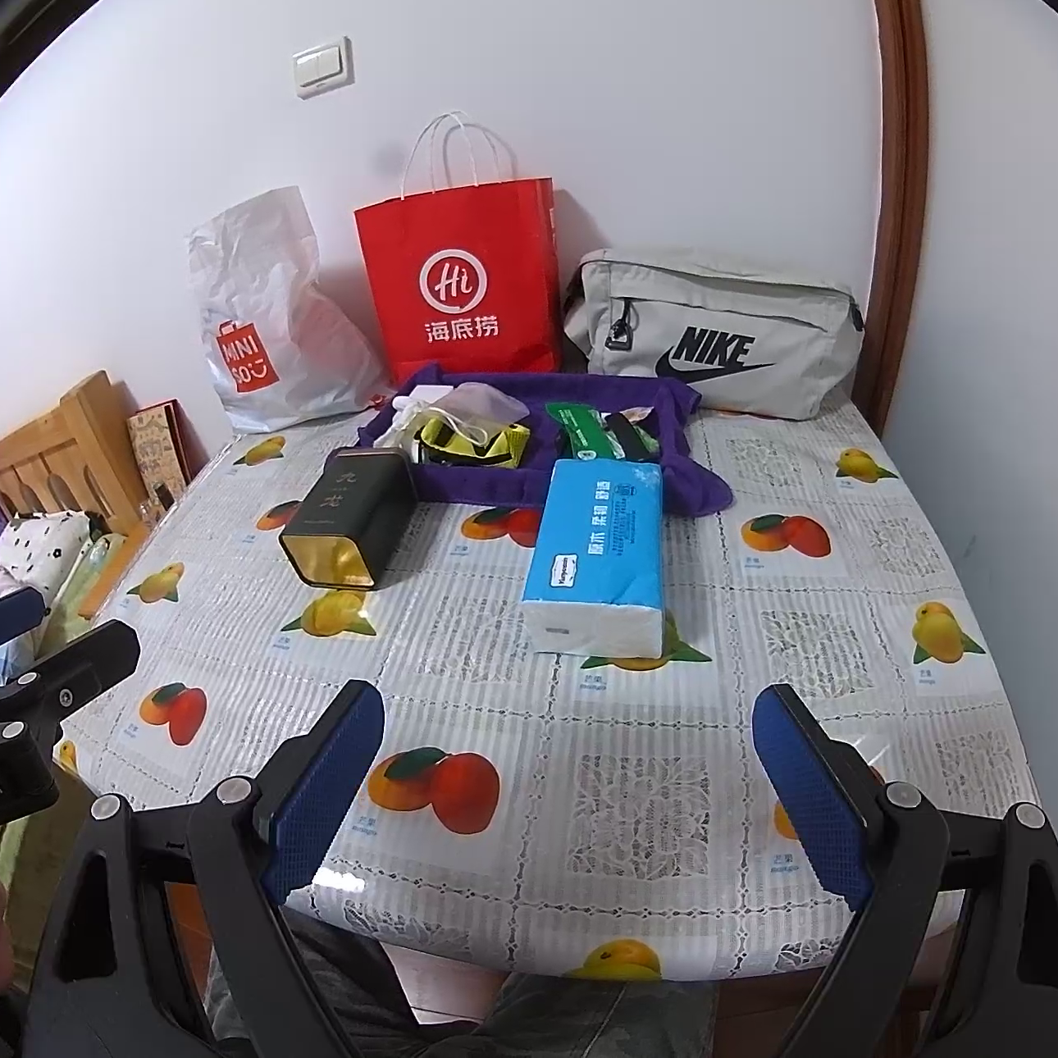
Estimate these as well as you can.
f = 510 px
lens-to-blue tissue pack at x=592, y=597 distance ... 30.7 cm
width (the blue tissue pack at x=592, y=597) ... 8.4 cm
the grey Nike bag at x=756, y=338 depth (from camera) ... 51.9 cm
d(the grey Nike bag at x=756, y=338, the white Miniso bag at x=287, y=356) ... 56.4 cm
